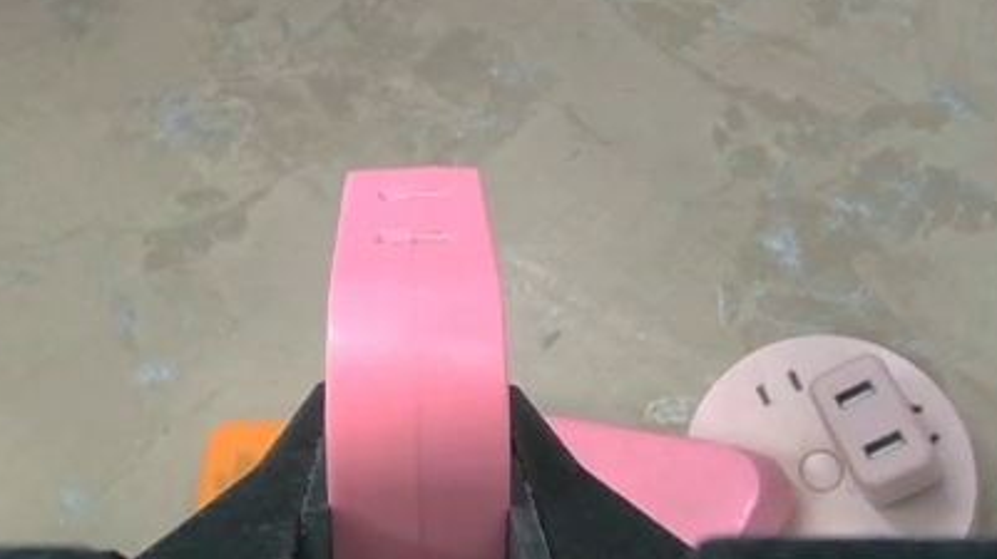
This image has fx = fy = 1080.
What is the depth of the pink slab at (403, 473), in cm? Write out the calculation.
Physical size: about 1.5 cm
Edge pixels: (329, 473), (508, 473)
Size in the image = 508 - 329 = 179 px
Distance = focal length * physical size / size in the image = 1080 * 1.5 / 179 = 9.1 cm
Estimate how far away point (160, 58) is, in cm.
62.1
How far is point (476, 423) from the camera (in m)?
0.094
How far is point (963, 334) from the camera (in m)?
0.430
